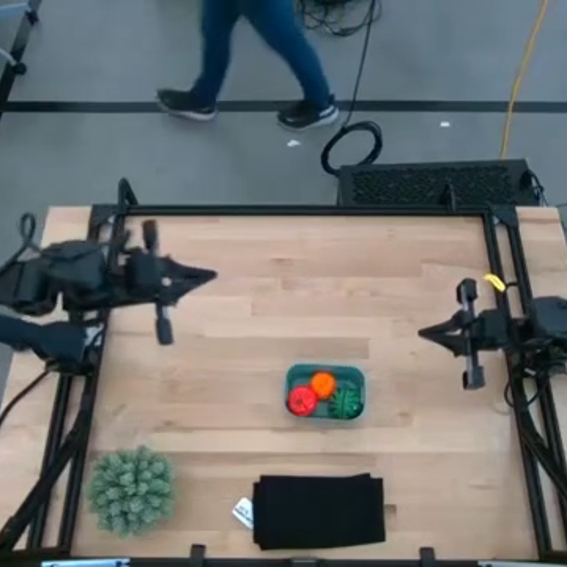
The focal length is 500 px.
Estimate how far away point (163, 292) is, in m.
0.712
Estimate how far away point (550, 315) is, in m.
0.746
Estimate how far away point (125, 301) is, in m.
0.703
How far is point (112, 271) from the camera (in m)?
0.700
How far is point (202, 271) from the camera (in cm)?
74.4
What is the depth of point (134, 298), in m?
0.690
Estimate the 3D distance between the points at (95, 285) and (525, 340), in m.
0.659
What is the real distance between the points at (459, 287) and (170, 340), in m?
0.505
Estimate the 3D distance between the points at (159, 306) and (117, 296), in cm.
6.2
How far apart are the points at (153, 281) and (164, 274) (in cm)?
7.5
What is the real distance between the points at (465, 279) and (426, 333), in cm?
11.1
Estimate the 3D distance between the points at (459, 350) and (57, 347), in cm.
69.4
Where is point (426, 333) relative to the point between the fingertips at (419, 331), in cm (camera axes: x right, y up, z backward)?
0.9, -0.2, 0.7
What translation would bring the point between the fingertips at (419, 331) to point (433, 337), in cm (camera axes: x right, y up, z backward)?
2.1, -1.0, 0.9
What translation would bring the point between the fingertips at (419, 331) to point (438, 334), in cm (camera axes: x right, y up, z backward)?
2.8, -0.4, 1.1
